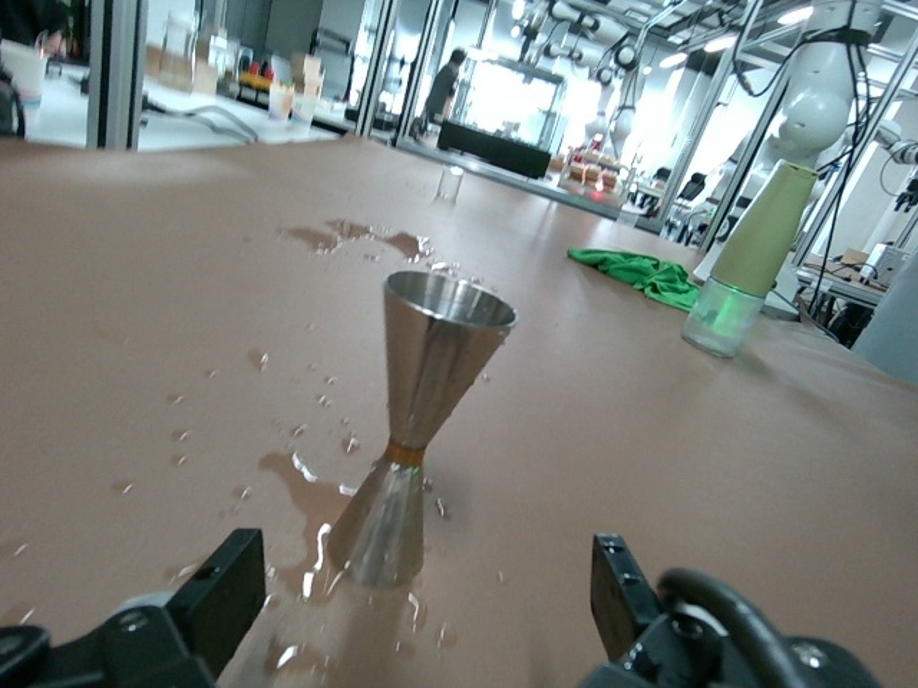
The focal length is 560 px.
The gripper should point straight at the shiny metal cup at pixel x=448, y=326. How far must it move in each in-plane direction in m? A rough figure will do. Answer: 0.01 meters to the right; 0.07 meters up.
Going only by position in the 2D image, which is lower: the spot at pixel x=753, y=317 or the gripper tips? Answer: The gripper tips.
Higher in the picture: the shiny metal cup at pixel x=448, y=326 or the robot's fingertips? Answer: The shiny metal cup at pixel x=448, y=326.
